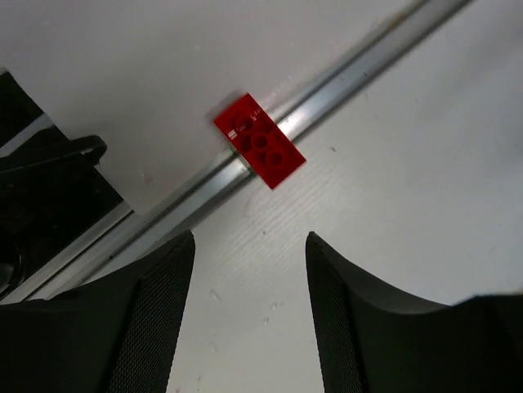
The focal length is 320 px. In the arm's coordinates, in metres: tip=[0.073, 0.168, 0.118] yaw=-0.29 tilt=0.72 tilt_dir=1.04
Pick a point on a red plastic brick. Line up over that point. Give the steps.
Red plastic brick: pixel (255, 135)
Where the gripper would land: (225, 195)
Error right in the picture ~ 0.018 m
Error up in the picture ~ 0.047 m
Picture right, in the arm's axes = (cos(yaw), sin(yaw)) = (cos(-0.29), sin(-0.29)) = (0.958, -0.286)
Picture up, in the arm's axes = (-sin(yaw), cos(yaw)) = (0.286, 0.958)
Move = error right * picture right + error up * picture up = 0.018 * (0.958, -0.286) + 0.047 * (0.286, 0.958) = (0.031, 0.040) m
New position = tip + move = (0.073, 0.168) + (0.031, 0.040) = (0.104, 0.208) m
Length of the move = sqrt(0.031**2 + 0.040**2) = 0.051 m
Lined up already (within 0.02 m)? 0.051 >= 0.02, so no
